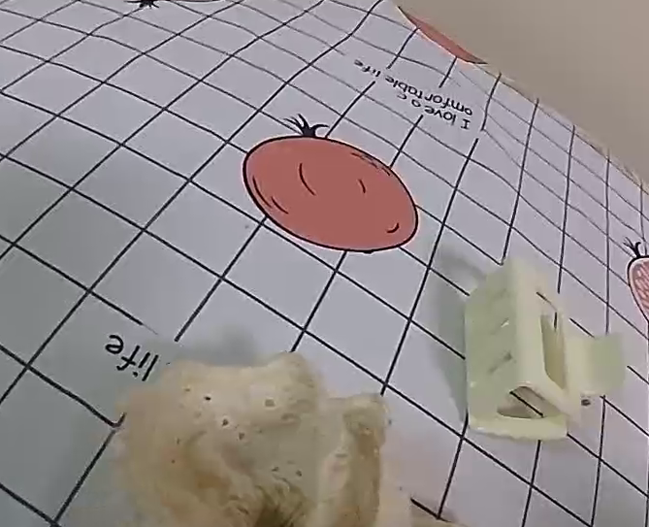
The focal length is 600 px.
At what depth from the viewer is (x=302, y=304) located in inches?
7.05

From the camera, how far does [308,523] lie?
9.4 centimetres

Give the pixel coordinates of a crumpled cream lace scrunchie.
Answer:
(277,518)

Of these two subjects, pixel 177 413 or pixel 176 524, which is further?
pixel 177 413

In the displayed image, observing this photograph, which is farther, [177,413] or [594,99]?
[594,99]

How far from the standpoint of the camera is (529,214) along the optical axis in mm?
267

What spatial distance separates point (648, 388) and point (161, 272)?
202 mm

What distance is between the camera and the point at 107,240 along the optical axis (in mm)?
168

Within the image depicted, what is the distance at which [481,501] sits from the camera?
0.520 feet

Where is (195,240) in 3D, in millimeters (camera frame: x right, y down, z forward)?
(-39, -8, 180)

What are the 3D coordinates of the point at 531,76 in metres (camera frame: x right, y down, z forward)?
(0.145, -0.141, 0.397)

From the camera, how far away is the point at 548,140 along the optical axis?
33.3 cm

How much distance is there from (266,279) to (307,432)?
7.6 centimetres

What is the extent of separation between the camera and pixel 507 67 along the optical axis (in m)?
0.399

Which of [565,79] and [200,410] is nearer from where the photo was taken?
[200,410]

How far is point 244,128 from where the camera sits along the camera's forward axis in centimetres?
22.6

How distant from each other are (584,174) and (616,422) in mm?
171

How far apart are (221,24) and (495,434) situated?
0.735 feet
